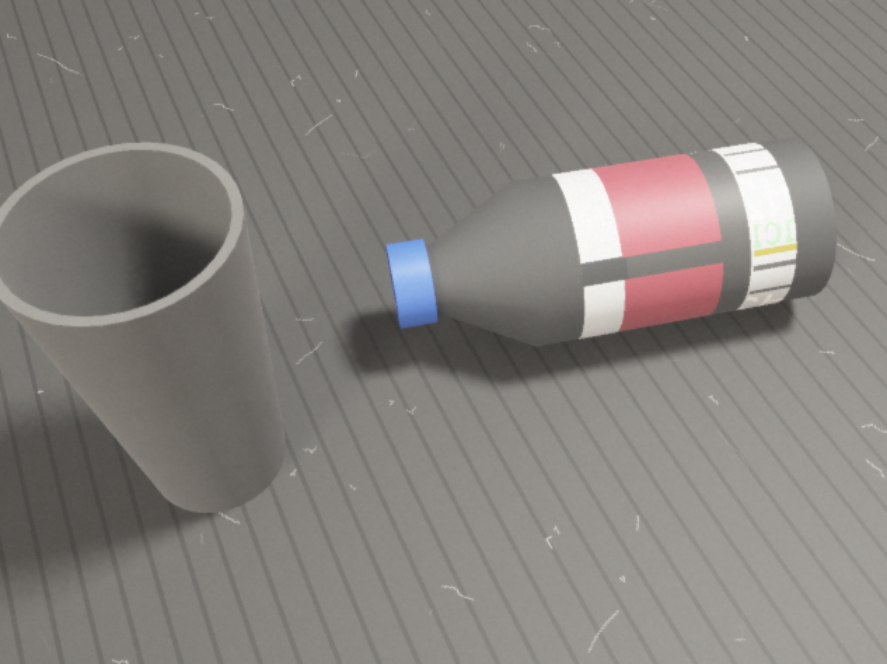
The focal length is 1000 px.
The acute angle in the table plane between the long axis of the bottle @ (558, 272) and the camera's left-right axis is 10°.
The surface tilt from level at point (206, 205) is 85°.
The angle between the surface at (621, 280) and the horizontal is 63°.
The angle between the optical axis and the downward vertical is 38°.
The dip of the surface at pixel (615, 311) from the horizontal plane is 87°.
